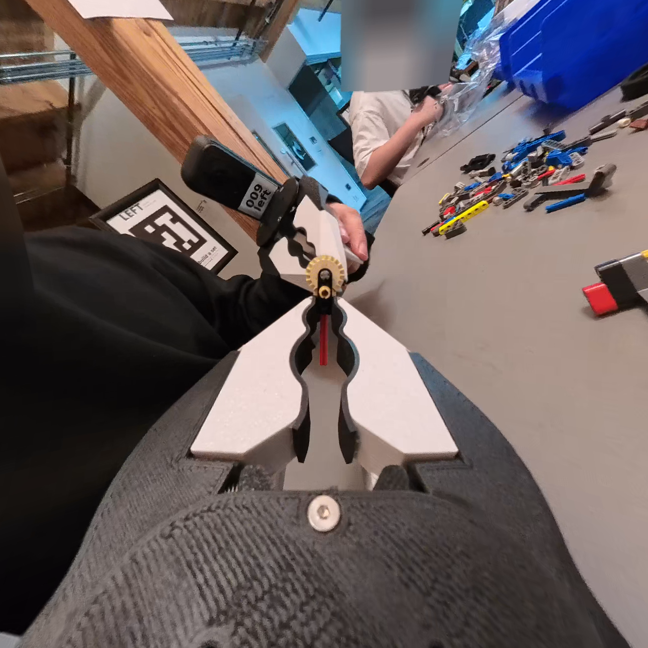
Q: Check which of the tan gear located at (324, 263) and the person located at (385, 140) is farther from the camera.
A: Probably the person.
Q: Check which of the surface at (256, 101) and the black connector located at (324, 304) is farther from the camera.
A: Probably the surface at (256, 101).
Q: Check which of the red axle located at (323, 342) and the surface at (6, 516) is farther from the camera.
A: Probably the surface at (6, 516).
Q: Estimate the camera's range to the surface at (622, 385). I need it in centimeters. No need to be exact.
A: Roughly 11 centimeters.
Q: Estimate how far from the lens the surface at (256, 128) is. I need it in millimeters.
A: I'd estimate 3804 millimeters.
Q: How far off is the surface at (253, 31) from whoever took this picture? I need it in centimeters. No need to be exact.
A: It's 410 centimeters away.
